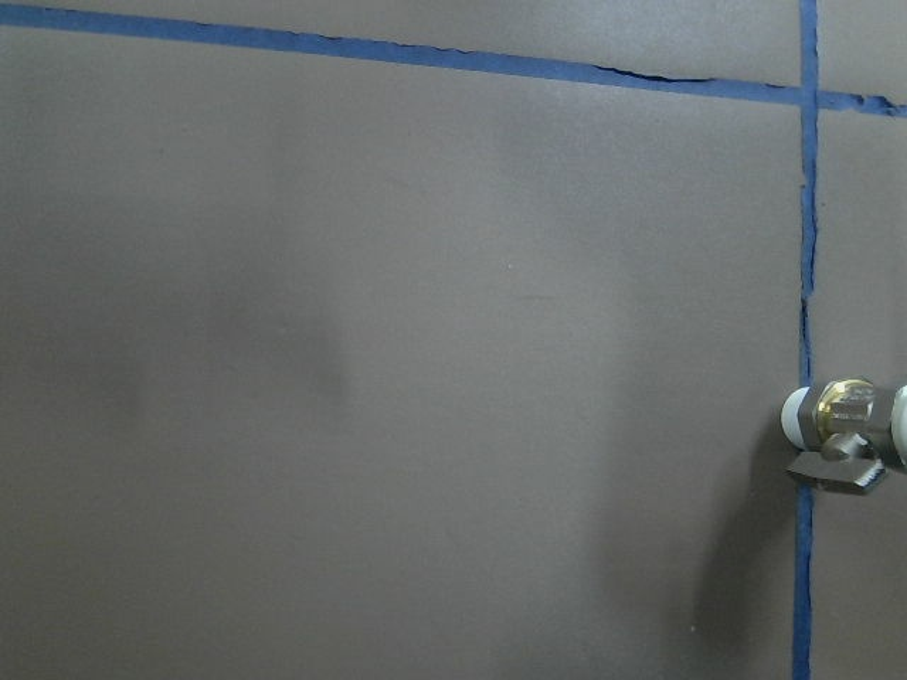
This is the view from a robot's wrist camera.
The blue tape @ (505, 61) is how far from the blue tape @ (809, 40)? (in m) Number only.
0.17
